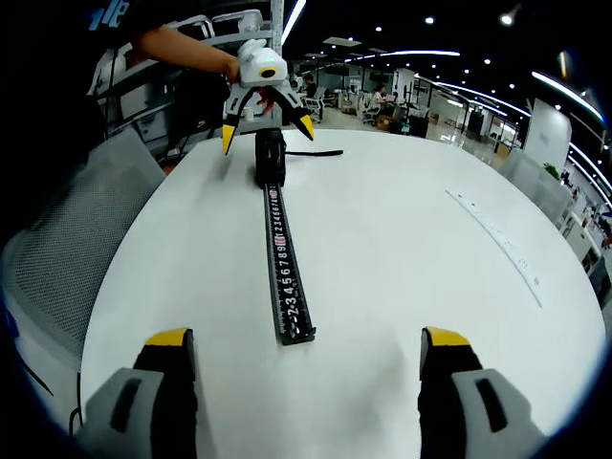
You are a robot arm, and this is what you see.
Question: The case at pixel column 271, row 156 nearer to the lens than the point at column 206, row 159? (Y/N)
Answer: Y.

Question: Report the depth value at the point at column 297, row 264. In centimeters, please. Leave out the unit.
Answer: 19.8

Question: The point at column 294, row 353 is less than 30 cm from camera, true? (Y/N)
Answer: Y.

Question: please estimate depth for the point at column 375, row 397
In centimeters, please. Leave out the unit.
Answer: 10.6

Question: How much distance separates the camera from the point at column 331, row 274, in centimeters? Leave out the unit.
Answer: 19.0

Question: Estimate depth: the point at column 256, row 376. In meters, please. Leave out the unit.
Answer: 0.118

